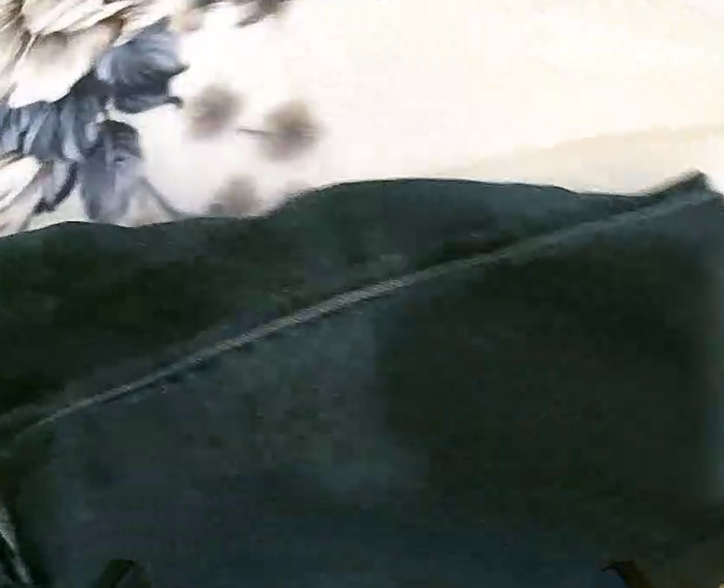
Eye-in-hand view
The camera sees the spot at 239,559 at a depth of 189 mm.
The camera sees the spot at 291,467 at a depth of 196 mm.
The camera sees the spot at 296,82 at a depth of 262 mm.
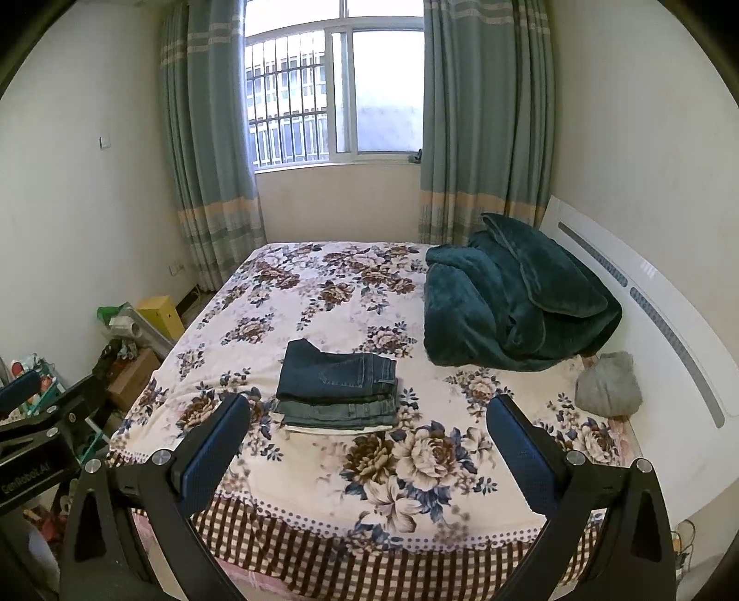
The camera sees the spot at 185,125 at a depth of 1367 mm.
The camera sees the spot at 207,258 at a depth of 2007 mm.
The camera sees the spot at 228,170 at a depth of 1628 mm.
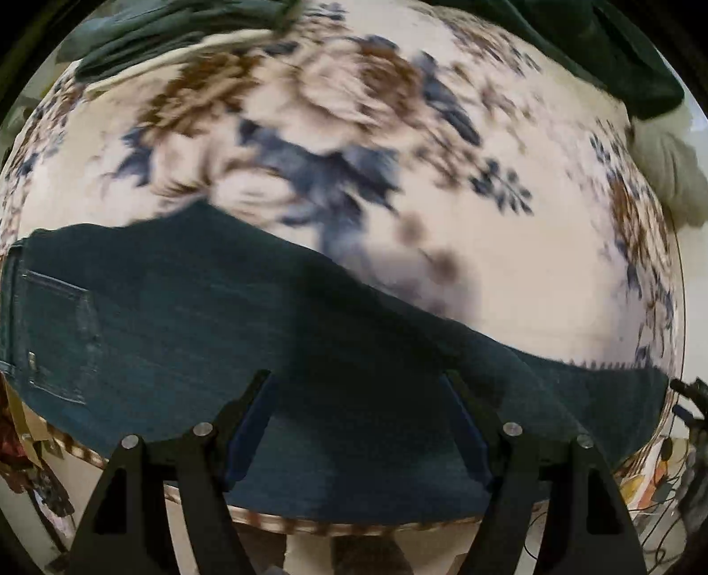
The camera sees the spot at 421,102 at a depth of 238 mm.
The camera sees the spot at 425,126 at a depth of 232 mm.
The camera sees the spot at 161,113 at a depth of 199 mm.
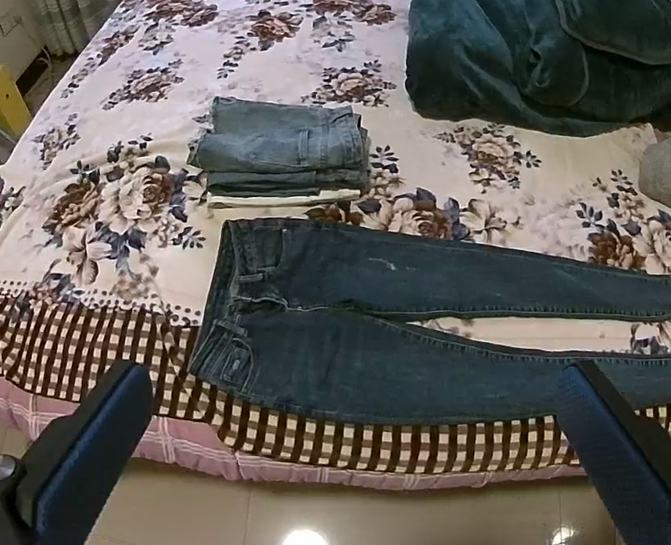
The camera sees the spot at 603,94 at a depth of 974 mm.
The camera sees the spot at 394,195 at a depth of 960 mm.
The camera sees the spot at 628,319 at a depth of 786 mm.
